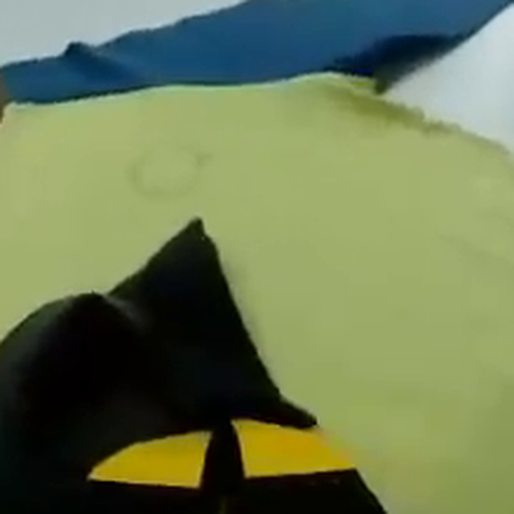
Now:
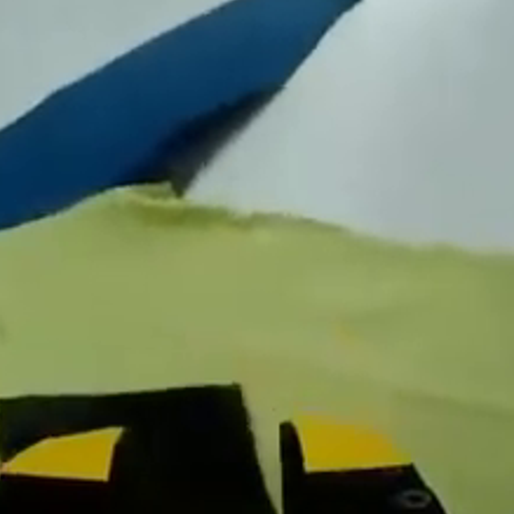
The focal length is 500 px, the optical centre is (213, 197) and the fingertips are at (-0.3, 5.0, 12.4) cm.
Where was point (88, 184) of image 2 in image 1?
[298, 66]
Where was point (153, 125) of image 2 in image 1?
[354, 38]
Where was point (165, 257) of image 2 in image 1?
[364, 134]
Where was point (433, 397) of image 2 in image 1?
out of view
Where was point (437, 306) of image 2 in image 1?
out of view
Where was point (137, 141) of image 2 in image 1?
[345, 44]
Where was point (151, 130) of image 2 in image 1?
[353, 40]
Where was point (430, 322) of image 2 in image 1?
out of view
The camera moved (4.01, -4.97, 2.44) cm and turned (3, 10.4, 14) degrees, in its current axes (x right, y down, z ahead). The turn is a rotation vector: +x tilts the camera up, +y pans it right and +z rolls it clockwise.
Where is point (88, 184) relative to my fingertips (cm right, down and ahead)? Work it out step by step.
Match in image 1: (298, 66)
Lens distortion: small
Corrected for the turn = (298, 66) rotated by (-3, -10.4, -14) degrees = (177, 89)
Disparity in y = 89 − 184 = -95 px
Pixels from centre = 89 − 197 = -108 px
Depth = (focal length × move down − pixels from centre × move ahead) ÷ disparity = (500 × (-4.97) − (-108) × 2.44) ÷ (-95) = (-2485 − (-263.52)) ÷ (-95) = -2221.48 ÷ (-95) = 23.4 cm
Right of the camera ≈ -6.0 cm
Down from the camera ≈ -0.6 cm
Offset = (right, down, depth) − fingertips = (-6.0, -0.6, 23.4) − (-0.3, 5.0, 12.4) = (-5.7, -5.6, 11.0) cm
Between the fingers? no
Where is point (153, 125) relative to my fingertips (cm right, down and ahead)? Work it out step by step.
Match in image 1: (354, 38)
Lens distortion: too large to triangulate
Estimated depth ≈ 25.7 cm
Right of the camera = (x − centre x) × depth ÷ focal length = (153 − 213) × 25.7 ÷ 500 = -3.1 cm
Down from the camera = (y − centre y) × depth ÷ focal length = (125 − 197) × 25.7 ÷ 500 = -3.7 cm
Offset = (right, down, depth) − fingertips = (-3.1, -3.7, 25.7) − (-0.3, 5.0, 12.4) = (-2.8, -8.7, 13.3) cm
Between the fingers? no
